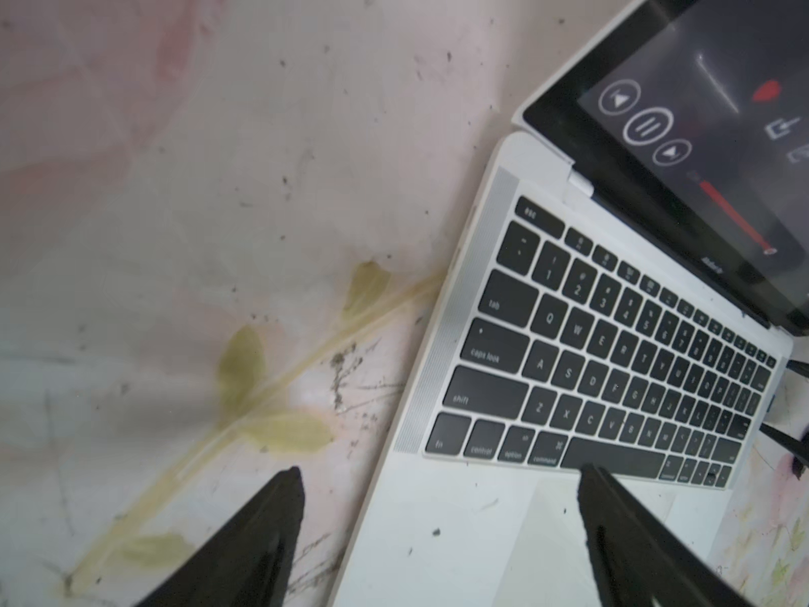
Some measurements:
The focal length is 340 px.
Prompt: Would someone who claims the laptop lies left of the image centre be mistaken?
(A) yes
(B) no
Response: (A) yes

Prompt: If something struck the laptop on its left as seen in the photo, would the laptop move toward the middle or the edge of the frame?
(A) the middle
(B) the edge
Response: (B) the edge

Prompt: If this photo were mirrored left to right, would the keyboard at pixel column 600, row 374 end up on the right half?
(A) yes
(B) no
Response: (B) no

